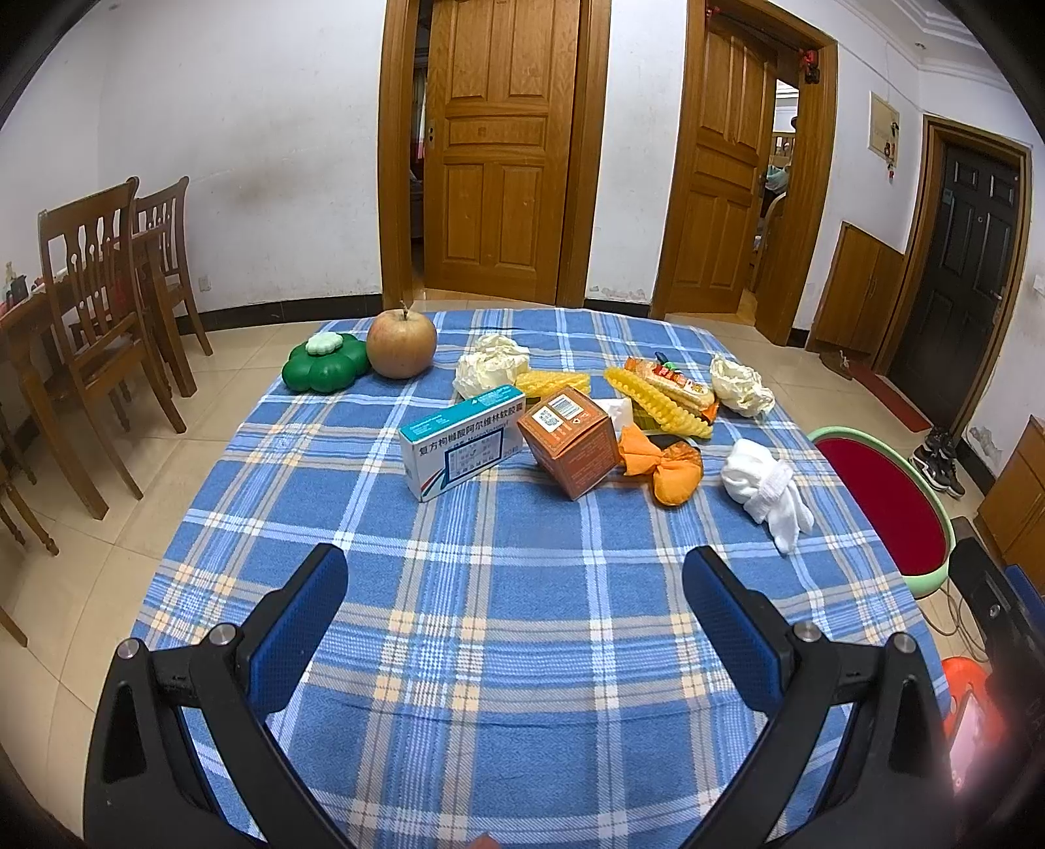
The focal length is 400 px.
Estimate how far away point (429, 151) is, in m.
1.742
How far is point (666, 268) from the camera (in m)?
1.792
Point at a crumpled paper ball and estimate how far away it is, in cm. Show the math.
Pixel: (490, 363)
Edges: (456, 373), (528, 350)
Size in the image = sqrt((528 - 456)^2 + (373 - 350)^2) = 76 px
Actual size ≈ 6.3 cm
Depth = focal length * actual size / size in the image = 400 * 6.3 / 76 = 33.2 cm
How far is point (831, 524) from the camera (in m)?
0.245
